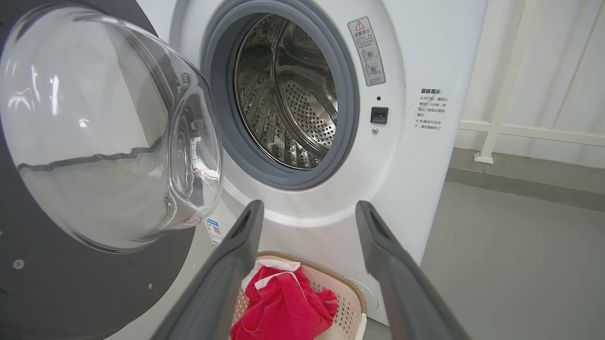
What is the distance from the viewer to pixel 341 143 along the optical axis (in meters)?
0.367

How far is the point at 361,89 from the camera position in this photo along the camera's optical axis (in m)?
0.319

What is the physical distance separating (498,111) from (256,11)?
3.463 feet

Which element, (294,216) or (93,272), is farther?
(294,216)

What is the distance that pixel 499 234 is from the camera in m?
0.750

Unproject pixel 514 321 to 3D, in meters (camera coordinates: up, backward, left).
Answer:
(-0.301, -0.501, -0.486)

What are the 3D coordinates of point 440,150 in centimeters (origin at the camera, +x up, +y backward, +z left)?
(5.0, -28.5, -17.4)

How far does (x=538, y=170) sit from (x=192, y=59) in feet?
4.334

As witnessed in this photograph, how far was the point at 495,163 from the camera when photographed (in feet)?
3.342

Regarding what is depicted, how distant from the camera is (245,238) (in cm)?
8.4

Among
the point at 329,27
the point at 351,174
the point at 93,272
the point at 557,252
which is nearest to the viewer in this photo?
the point at 93,272

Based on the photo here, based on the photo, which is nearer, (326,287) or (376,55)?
(376,55)

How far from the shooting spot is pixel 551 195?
0.855m

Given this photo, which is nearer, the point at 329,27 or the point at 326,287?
the point at 329,27

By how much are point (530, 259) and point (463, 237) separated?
178 mm

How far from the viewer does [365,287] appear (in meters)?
0.470

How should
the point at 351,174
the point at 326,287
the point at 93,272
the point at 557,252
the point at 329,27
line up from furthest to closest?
the point at 557,252 → the point at 326,287 → the point at 351,174 → the point at 329,27 → the point at 93,272

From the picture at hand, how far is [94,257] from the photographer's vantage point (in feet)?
0.746

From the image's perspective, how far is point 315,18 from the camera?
11.92 inches

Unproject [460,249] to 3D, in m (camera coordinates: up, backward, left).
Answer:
(-0.184, -0.706, -0.495)

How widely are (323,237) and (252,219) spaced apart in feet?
1.272

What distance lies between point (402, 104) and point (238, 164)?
0.362 m

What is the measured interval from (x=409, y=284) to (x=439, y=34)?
11.03 inches
